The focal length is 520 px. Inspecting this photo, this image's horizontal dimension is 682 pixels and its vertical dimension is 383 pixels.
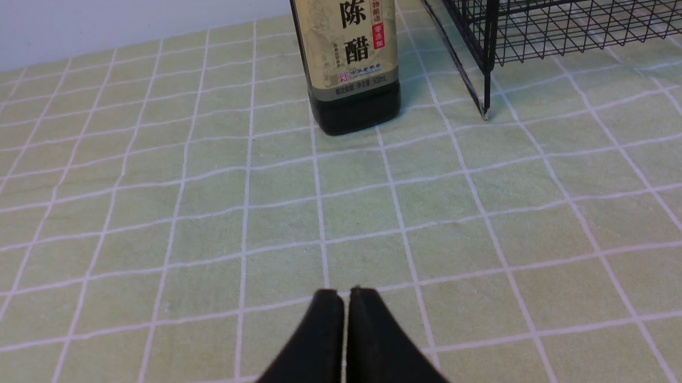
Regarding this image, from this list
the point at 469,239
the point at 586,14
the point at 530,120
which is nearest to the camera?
the point at 469,239

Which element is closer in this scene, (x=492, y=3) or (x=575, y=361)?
(x=575, y=361)

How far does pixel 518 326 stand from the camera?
26.1cm

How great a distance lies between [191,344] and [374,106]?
0.211 meters

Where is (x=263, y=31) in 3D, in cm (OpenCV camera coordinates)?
(-7.9, -16.3, 53.4)

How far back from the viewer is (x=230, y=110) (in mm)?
435

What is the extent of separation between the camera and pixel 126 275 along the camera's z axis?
12.34 inches

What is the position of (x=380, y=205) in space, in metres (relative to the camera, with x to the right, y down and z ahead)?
(0.025, 0.009, 0.334)

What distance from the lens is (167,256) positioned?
320 mm

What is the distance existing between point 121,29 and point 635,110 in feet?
1.559

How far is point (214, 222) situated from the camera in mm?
339

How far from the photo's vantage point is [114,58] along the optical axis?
529mm

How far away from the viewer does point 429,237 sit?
310mm

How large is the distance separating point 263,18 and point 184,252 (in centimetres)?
32.2

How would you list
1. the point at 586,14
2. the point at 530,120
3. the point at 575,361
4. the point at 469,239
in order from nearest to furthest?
the point at 575,361
the point at 469,239
the point at 530,120
the point at 586,14

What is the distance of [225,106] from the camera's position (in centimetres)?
44.1

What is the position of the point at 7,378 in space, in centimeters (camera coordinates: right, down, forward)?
(-17.4, 9.8, 26.9)

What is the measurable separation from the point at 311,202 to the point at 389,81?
0.110 m

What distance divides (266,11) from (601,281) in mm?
422

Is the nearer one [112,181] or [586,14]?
[112,181]

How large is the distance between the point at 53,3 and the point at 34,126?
0.141 metres

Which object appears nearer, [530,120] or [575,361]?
[575,361]

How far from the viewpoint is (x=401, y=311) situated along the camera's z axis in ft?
0.900
